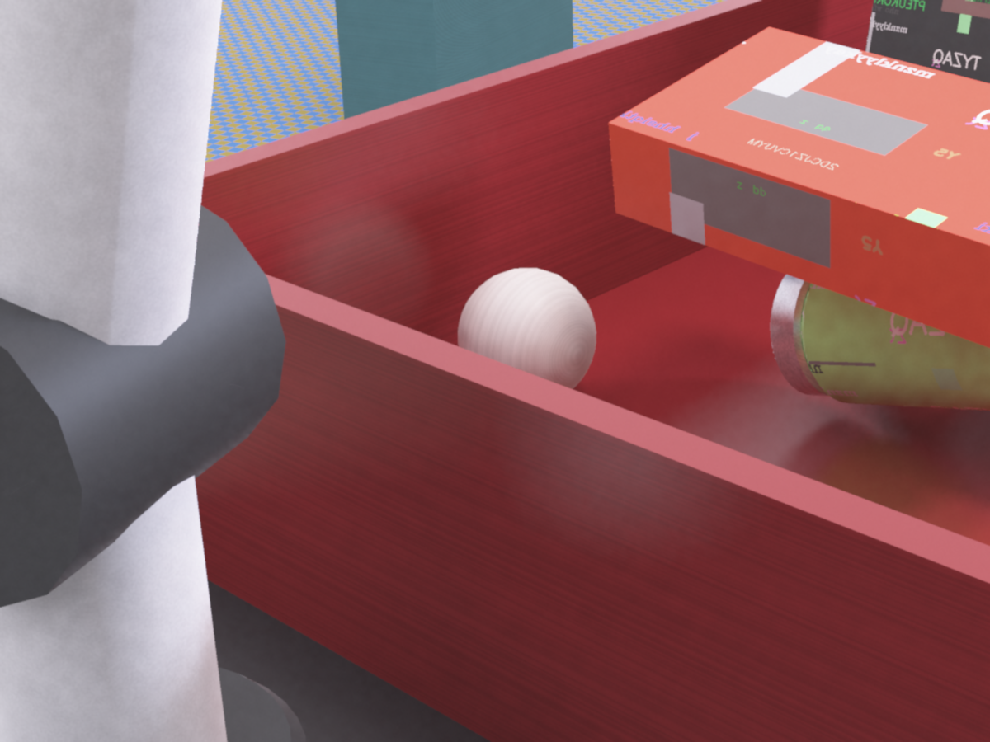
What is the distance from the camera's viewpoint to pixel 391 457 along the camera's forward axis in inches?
20.56

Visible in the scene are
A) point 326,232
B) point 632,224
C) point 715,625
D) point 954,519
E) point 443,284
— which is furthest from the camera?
point 632,224

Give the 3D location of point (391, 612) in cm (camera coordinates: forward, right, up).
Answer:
(54.9, -3.2, -7.5)

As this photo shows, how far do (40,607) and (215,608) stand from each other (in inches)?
7.36

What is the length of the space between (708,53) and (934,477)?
0.272 metres

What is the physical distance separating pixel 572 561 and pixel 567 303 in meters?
0.243

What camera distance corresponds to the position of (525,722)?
1.700 feet

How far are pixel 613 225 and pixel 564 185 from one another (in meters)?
0.044

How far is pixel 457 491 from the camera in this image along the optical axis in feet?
1.657

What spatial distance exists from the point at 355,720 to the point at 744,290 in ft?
1.191

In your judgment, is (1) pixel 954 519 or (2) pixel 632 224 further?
(2) pixel 632 224

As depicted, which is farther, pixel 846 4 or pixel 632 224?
pixel 846 4

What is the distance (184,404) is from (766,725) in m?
0.166

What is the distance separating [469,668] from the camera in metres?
0.530

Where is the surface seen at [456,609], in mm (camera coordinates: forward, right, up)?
(524, -11, -71)

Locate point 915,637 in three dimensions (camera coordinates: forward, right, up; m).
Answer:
(0.402, 0.095, -0.060)

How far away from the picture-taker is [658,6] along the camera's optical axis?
396.8 cm

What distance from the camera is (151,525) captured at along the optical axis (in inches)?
16.72

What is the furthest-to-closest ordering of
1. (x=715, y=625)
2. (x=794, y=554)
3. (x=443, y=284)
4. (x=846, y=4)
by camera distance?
(x=846, y=4) > (x=443, y=284) > (x=715, y=625) > (x=794, y=554)

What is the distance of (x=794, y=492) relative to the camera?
1.381 feet

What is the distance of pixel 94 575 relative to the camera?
0.420 meters

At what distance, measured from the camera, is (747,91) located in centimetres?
66.3
